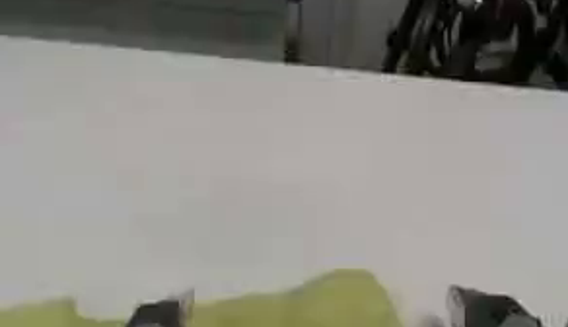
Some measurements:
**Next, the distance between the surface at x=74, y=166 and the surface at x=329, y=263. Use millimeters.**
Approximately 135 millimeters.

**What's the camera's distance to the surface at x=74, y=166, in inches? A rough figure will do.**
About 12 inches.

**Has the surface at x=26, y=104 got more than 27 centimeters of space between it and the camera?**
Yes

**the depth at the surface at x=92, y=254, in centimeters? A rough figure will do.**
Maybe 26 centimeters.

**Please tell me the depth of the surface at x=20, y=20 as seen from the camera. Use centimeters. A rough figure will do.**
Estimated at 132 centimeters.

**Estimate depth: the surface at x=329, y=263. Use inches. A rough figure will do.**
Looks like 10 inches.

